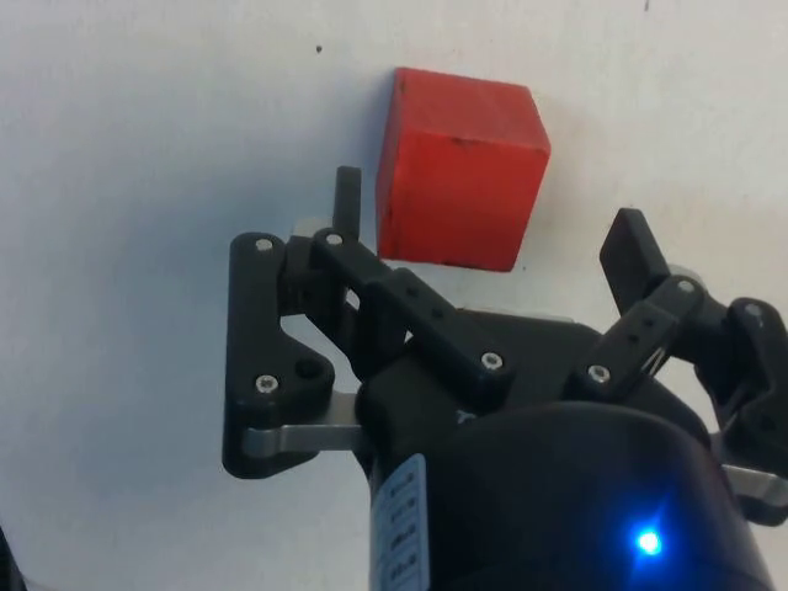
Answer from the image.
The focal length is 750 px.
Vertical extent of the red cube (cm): 5.1
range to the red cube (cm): 23.8
